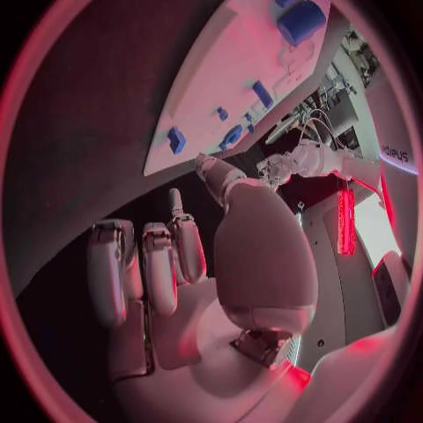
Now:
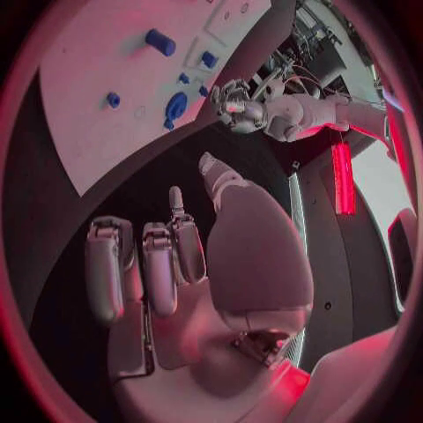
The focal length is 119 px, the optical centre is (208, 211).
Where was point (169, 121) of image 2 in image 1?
[224, 144]
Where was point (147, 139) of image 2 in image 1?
[204, 152]
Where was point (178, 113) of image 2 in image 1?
[234, 140]
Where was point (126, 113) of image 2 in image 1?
[211, 126]
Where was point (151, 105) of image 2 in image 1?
[223, 127]
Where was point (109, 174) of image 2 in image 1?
[168, 169]
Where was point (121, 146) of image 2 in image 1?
[191, 149]
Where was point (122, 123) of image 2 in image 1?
[204, 132]
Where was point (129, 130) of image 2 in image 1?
[202, 140]
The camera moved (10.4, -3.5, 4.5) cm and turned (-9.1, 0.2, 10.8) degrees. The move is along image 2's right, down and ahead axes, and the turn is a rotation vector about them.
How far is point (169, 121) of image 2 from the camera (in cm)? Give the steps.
Match in image 1: (224, 144)
Lens distortion: too large to triangulate
Depth ≈ 24.7 cm
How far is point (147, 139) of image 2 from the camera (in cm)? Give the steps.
Match in image 1: (204, 152)
Lens distortion: too large to triangulate
Depth ≈ 24.1 cm
